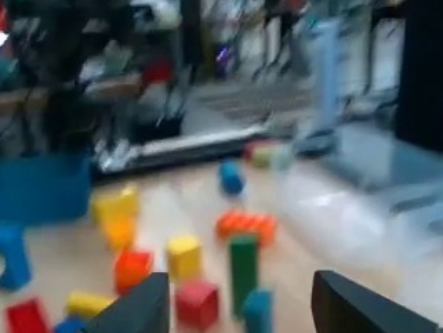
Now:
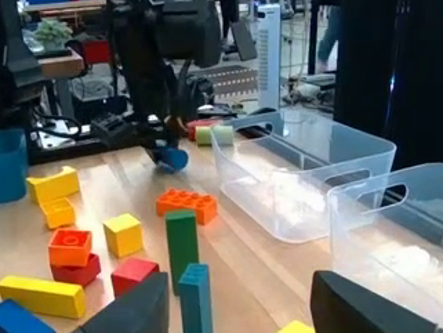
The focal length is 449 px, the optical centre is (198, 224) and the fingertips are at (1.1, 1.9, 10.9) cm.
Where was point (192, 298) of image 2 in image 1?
[255, 325]
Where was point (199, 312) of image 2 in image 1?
out of view
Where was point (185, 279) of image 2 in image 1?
[248, 305]
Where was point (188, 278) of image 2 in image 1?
[250, 304]
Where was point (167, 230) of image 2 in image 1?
[229, 253]
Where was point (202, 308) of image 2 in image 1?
out of view
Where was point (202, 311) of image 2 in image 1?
out of view
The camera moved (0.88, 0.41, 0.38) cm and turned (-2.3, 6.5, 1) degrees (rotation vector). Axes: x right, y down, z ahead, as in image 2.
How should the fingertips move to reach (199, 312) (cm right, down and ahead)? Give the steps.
Same point in image 1: out of view, so can't triangulate
Depth ≈ 29.0 cm
Right of the camera = (x - centre x) × depth / focal length = (199 - 198) × 29.0 / 449 = 0.1 cm
Down from the camera = (y - centre y) × depth / focal length = (312 - 224) × 29.0 / 449 = 5.7 cm
From the fingertips = (right, down, depth) - fingertips = (0.1, 5.7, 29.0) - (1.1, 1.9, 10.9) = (-1.0, 3.8, 18.1) cm
Would closing now pinch that exact spot? no
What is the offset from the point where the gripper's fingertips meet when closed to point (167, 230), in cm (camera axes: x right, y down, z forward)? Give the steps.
Same point in image 1: (229, 253)
Lens distortion: small
With the camera's turn undone = (229, 253) rotated by (2.3, -6.5, -1) degrees = (178, 235)
Disparity in x = 178 - 167 = 11 px
Pixels from centre = 178 - 198 = -20 px
Depth = (focal length × move right - pixels from centre × move ahead) / disparity = (449 × 0.88 - (-20) × 0.38) / 11 = (395.12 - (-7.6)) / 11 = 402.72 / 11 = 36.6 cm
Right of the camera = (x - centre x) × depth / focal length = (167 - 198) × 36.6 / 449 = -2.5 cm
Down from the camera = (y - centre y) × depth / focal length = (230 - 224) × 36.6 / 449 = 0.5 cm
From the fingertips = (right, down, depth) - fingertips = (-2.5, 0.5, 36.6) - (1.1, 1.9, 10.9) = (-3.6, -1.4, 25.7) cm
Would closing now pinch that exact spot? no
